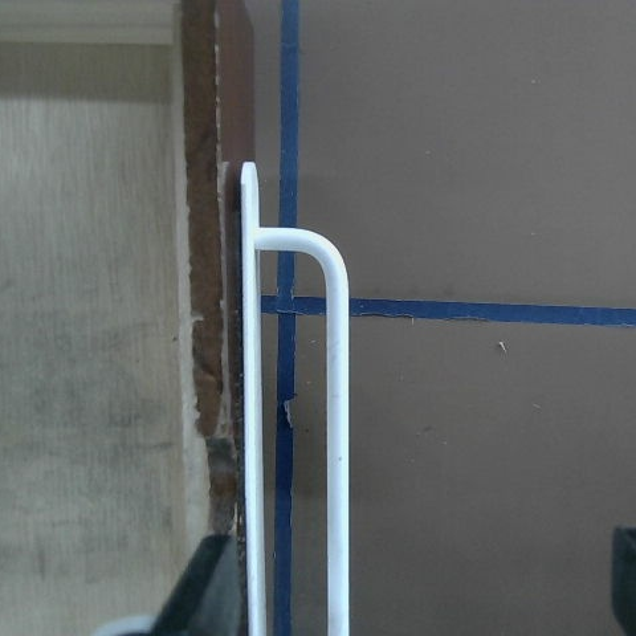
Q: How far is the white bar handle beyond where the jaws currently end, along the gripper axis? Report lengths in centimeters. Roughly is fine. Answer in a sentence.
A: It's 4 cm.
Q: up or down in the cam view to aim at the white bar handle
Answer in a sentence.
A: Head up to aim at the white bar handle.
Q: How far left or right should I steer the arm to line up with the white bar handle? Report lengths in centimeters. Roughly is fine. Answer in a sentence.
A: I'd say 5 cm to the left.
